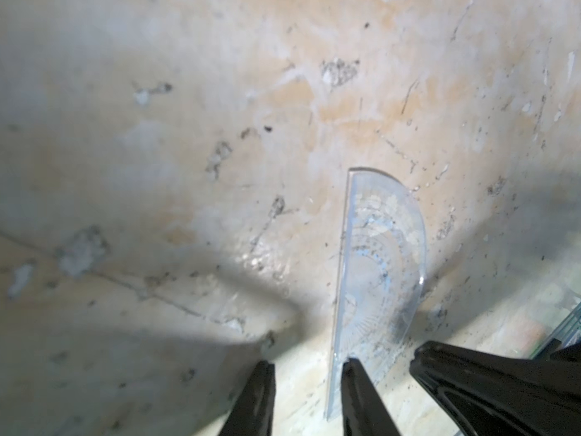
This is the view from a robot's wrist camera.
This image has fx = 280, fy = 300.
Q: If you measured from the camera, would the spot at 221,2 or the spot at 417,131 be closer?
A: the spot at 221,2
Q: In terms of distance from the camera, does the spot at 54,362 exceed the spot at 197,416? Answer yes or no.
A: no
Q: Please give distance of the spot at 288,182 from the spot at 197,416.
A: 0.07 meters
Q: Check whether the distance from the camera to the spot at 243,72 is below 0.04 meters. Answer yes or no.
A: no
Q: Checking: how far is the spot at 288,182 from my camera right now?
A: 0.08 meters
